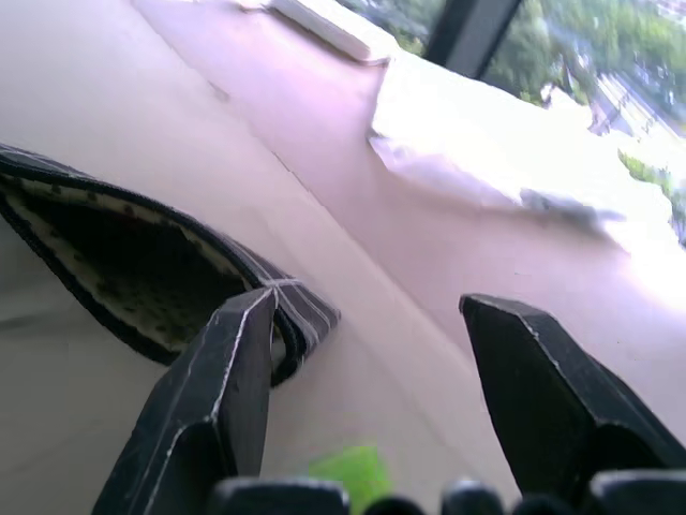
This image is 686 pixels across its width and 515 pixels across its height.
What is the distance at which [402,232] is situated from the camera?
0.985 feet

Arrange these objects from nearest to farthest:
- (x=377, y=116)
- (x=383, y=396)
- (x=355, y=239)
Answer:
(x=383, y=396)
(x=355, y=239)
(x=377, y=116)

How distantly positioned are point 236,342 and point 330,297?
0.520 feet

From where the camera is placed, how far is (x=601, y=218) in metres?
0.42

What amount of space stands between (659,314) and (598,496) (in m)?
0.36

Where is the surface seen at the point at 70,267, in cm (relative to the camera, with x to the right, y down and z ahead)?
(-10.2, 0.4, 16.1)

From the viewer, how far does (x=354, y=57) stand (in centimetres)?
50.6

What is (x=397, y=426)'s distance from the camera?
18.0 centimetres

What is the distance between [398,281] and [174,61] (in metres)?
0.30

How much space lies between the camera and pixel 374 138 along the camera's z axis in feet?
1.17

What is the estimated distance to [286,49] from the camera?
0.48 meters

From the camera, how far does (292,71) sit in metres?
0.44

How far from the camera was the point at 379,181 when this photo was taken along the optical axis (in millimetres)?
340

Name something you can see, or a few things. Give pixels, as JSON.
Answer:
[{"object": "highlighter", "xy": [348, 472]}]

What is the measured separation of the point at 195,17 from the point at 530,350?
53.3cm

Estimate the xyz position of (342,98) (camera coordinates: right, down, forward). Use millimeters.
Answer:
(5, -159, 423)

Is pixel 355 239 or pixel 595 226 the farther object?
pixel 595 226

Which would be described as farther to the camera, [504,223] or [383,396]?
[504,223]
